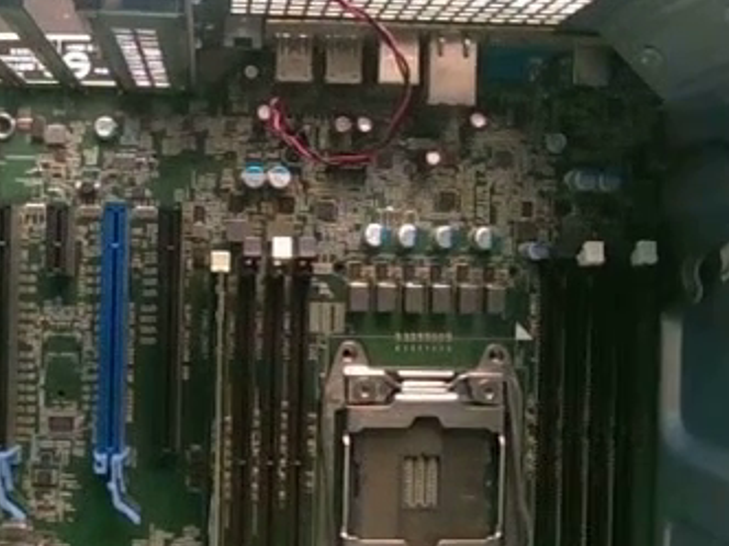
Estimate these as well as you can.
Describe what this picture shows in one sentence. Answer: The picture shows the inside of a computer case, with a green motherboard holding a metal-framed processor socket, long memory slots, a blue expansion slot and many small components.
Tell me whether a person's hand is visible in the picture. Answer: No, there is no hand visible in the picture.
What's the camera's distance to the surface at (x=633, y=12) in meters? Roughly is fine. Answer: Roughly 0.27 meters from the viewpoint.
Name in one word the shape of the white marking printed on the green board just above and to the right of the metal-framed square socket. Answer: Triangle
